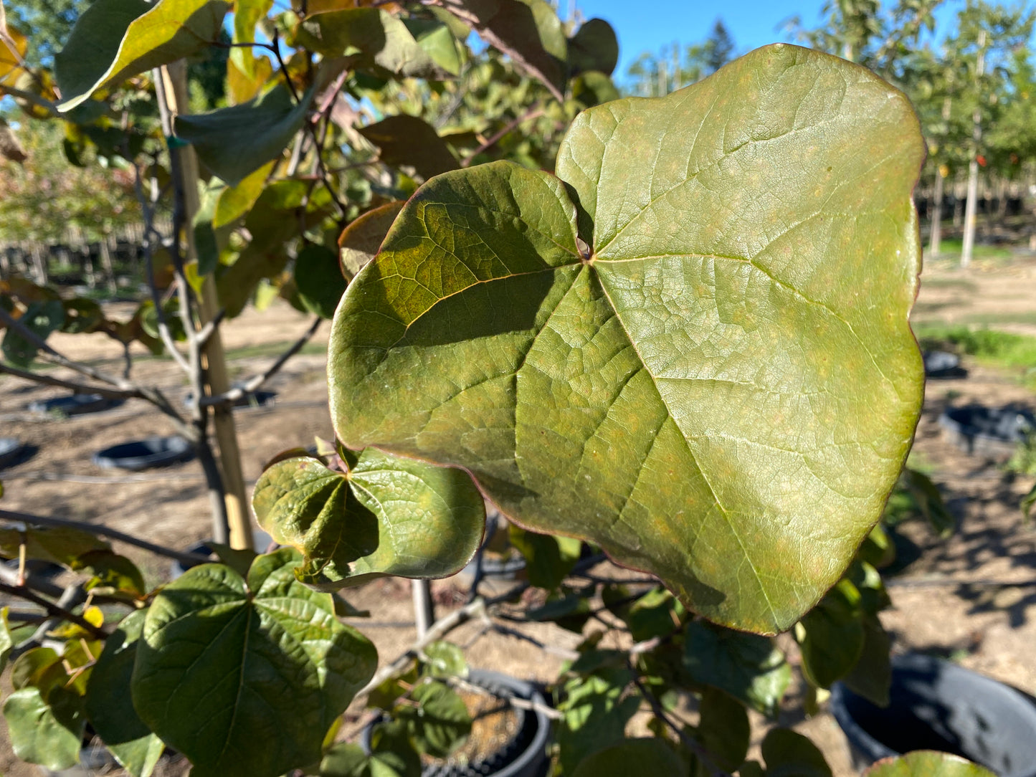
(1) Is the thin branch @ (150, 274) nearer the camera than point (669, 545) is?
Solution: Nope.
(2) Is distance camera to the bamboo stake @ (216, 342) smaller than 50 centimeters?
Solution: Nope.
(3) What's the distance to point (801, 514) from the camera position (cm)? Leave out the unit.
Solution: 51.7
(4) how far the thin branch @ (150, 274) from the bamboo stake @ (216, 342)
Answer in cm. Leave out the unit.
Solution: 11.7
